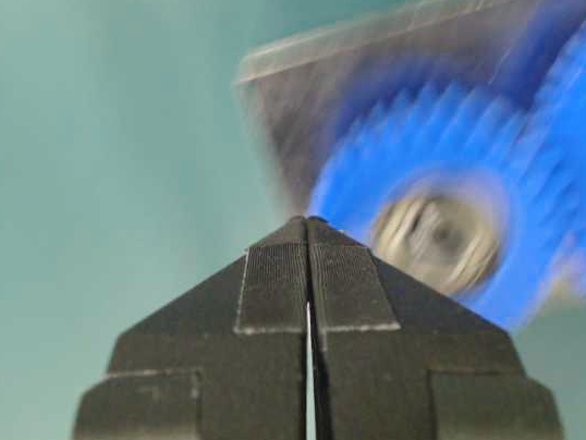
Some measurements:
Please determine how far apart pixel (195, 235) and pixel (413, 365) are. (in centimetres) approx. 17.5cm
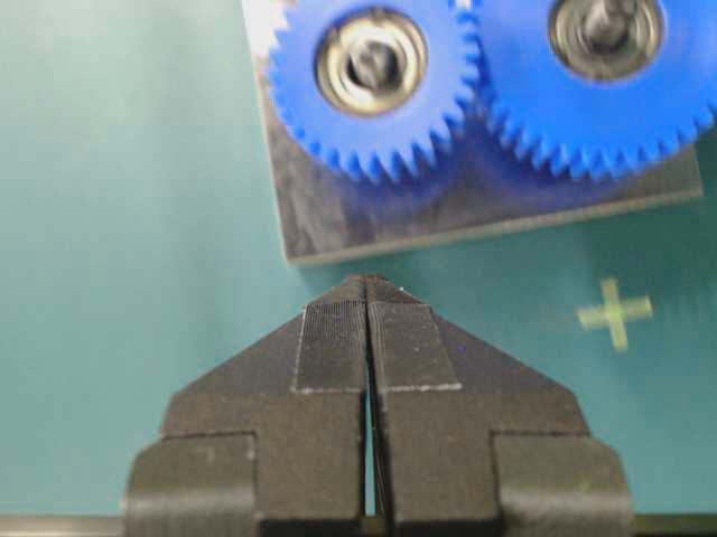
Please determine how far apart pixel (239, 405) and pixel (39, 151) are. (in centimetres) approx. 24.1cm
